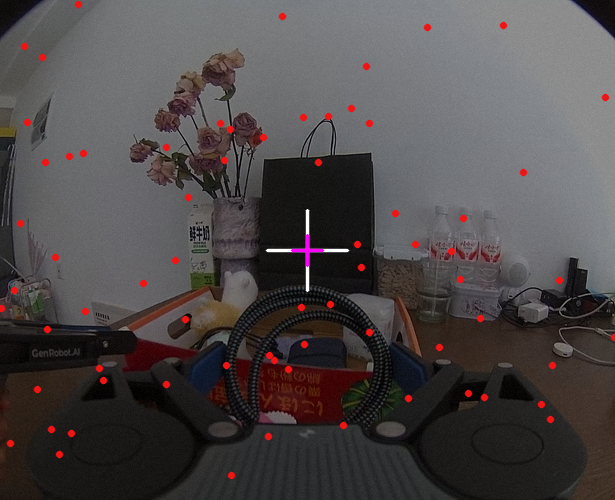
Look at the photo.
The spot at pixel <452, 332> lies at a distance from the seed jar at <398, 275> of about 17 centimetres.
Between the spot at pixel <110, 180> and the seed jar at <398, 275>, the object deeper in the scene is the spot at pixel <110, 180>.
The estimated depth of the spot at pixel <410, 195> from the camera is 63 centimetres.
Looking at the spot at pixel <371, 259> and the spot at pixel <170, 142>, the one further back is the spot at pixel <170, 142>.
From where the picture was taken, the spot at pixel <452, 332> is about 45 centimetres away.
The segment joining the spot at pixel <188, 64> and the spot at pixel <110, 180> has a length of 54 centimetres.
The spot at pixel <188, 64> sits 70 centimetres from the camera.
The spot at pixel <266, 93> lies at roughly 67 centimetres from the camera.
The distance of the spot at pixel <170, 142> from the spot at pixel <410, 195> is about 75 centimetres.
